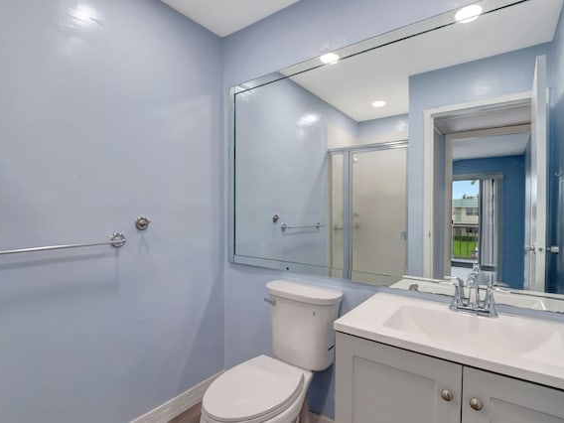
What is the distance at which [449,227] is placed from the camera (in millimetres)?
1359

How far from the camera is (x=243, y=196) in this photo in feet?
6.74

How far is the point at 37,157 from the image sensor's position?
1238 millimetres

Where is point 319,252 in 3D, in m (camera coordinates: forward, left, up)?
(1.81, -0.22, -0.25)

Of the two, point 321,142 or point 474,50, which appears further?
point 321,142

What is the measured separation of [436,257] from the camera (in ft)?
4.56

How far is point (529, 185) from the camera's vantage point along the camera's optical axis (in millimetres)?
1170

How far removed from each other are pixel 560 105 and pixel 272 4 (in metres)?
1.46

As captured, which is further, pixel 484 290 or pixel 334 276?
pixel 334 276

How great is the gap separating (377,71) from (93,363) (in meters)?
1.99

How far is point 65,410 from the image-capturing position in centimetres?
131

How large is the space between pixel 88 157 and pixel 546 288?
1998mm

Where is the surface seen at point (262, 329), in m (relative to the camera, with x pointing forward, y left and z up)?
(1.89, 0.12, -0.74)

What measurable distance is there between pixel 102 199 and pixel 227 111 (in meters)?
0.99

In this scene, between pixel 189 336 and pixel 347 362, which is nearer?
pixel 347 362

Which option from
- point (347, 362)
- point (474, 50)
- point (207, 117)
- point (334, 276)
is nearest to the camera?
point (347, 362)

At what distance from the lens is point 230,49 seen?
202 cm

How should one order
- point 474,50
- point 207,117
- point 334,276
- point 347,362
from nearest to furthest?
point 347,362
point 474,50
point 334,276
point 207,117

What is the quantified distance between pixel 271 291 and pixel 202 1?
1.66 m

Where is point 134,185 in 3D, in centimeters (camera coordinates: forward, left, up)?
(156, 77, 14)

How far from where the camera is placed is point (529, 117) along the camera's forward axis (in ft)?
3.88

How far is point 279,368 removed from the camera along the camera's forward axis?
1.46 m

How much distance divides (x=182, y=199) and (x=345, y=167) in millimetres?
979
